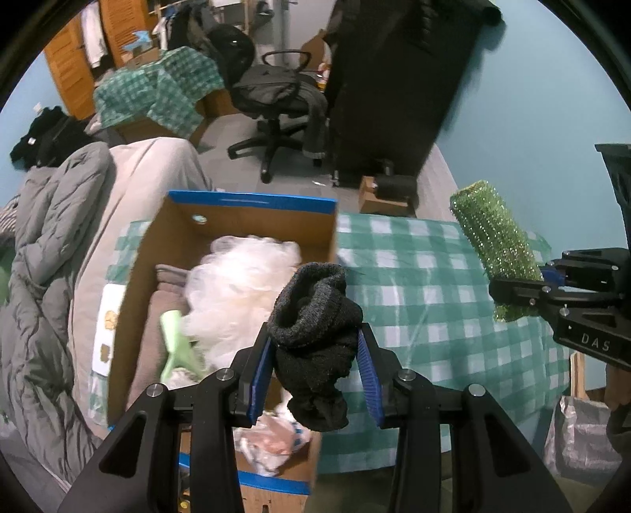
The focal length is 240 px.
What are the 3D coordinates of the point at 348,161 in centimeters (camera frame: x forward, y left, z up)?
(115.2, -17.7, 53.7)

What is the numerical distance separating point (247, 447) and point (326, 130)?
1.30 meters

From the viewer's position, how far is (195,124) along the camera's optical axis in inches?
47.32

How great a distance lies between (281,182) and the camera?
1347mm

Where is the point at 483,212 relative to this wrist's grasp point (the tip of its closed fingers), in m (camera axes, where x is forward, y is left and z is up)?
(0.002, -0.115, 0.071)

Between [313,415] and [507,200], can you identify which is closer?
[313,415]

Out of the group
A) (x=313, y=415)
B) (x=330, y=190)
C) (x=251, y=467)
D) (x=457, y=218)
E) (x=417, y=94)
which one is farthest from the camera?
(x=330, y=190)

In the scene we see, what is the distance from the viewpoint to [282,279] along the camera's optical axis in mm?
237

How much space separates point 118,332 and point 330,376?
24.2 cm

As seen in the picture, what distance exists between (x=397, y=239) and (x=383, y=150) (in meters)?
0.88

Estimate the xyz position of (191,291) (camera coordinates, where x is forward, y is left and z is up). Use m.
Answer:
(0.223, 0.124, -0.026)

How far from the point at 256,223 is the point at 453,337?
337 millimetres

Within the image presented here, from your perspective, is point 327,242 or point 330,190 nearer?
point 327,242

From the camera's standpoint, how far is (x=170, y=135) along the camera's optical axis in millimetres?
1229

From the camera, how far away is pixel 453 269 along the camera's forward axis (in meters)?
0.37

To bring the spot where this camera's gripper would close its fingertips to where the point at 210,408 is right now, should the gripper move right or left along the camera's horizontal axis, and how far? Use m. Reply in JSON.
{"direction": "left", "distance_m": 0.031}

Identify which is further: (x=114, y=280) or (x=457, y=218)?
(x=114, y=280)

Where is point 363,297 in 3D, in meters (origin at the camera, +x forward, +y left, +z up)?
(0.342, -0.071, -0.045)

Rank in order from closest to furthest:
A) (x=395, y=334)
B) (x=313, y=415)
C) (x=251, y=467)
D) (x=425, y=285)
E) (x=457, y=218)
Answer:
1. (x=313, y=415)
2. (x=457, y=218)
3. (x=251, y=467)
4. (x=395, y=334)
5. (x=425, y=285)

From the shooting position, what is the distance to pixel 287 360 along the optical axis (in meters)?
0.10

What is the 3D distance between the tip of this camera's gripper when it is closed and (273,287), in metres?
0.11

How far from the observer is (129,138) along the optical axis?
120.4cm

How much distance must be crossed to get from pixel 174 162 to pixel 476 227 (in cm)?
109.1

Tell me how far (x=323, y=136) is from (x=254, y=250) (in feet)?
3.72

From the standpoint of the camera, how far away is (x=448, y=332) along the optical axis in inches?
12.72

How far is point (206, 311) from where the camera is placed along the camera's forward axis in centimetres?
19.9

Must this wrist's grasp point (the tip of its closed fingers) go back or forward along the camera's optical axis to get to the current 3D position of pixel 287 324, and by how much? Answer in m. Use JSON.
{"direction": "back", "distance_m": 0.028}
